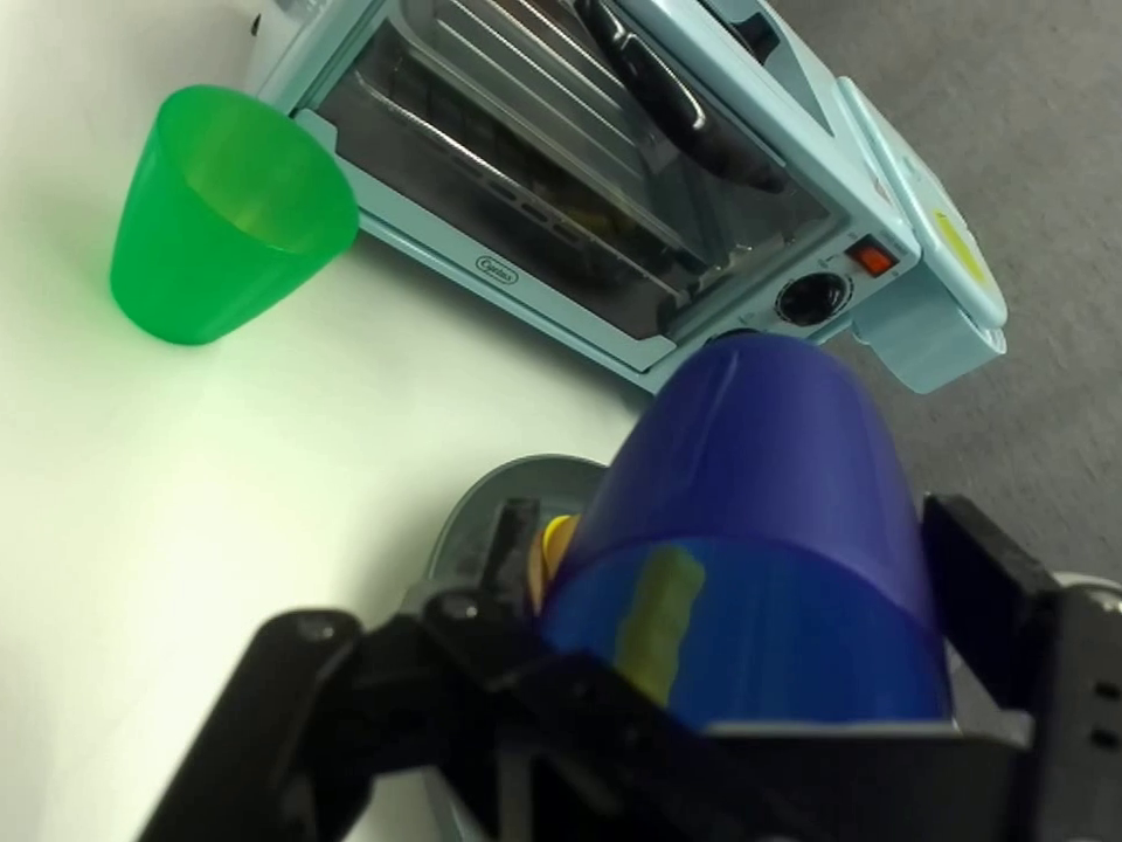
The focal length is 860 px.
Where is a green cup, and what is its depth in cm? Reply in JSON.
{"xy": [213, 234], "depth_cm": 29.9}
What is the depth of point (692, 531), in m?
0.13
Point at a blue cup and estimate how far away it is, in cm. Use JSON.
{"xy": [757, 444], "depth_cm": 14.9}
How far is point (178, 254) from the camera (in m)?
0.31
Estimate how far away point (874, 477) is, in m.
0.15
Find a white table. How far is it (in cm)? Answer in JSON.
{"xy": [196, 491], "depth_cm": 31.7}
